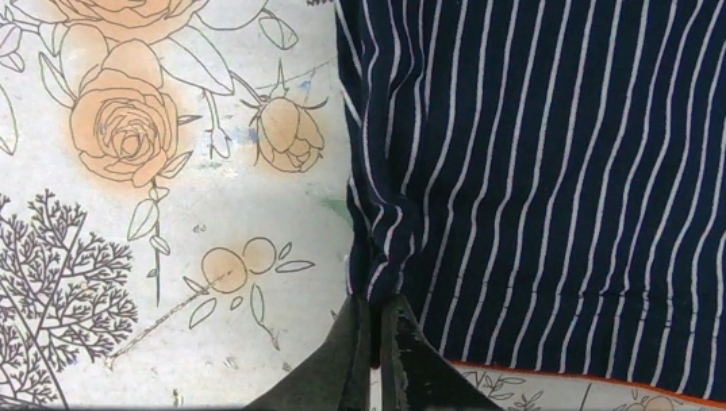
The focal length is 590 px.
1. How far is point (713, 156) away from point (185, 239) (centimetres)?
I get 14 centimetres.
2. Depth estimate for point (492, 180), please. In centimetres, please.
Somewhere near 15 centimetres.
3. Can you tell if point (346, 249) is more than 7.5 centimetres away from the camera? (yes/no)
Yes.
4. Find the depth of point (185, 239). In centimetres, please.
It's 15 centimetres away.
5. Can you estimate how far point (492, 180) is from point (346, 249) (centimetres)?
They're about 4 centimetres apart.
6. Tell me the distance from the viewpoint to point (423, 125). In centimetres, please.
It's about 15 centimetres away.
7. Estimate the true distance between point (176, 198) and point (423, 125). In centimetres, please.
Roughly 7 centimetres in a straight line.
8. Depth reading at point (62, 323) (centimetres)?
15 centimetres or so.
